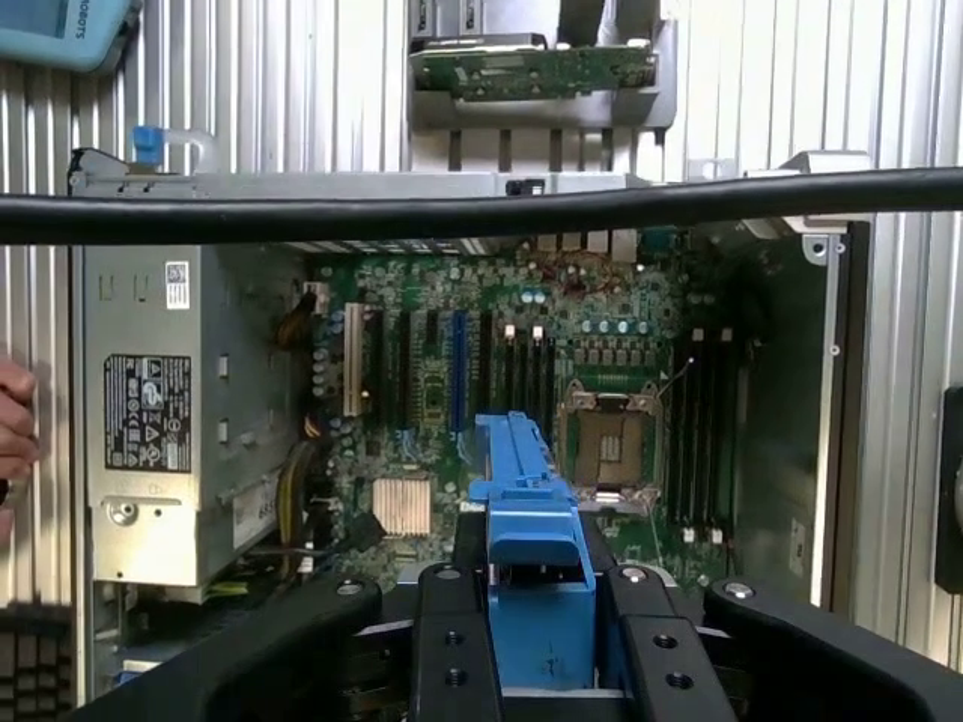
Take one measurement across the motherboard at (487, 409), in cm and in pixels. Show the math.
Physical size: about 30.9 cm
Opposite edges: (316, 409), (723, 411)
Size in pixels = sqrt((723 - 316)^2 + (411 - 409)^2) = 407 px
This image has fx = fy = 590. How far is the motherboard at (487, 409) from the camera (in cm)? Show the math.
Distance from the camera = focal length * physical size / size in pixels = 590 * 30.9 / 407 = 44.8 cm
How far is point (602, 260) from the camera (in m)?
0.443
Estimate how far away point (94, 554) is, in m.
0.329
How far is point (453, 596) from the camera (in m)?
0.100
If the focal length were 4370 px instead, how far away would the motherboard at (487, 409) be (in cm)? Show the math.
Distance from the camera = focal length * physical size / size in pixels = 4370 * 30.9 / 407 = 331.8 cm
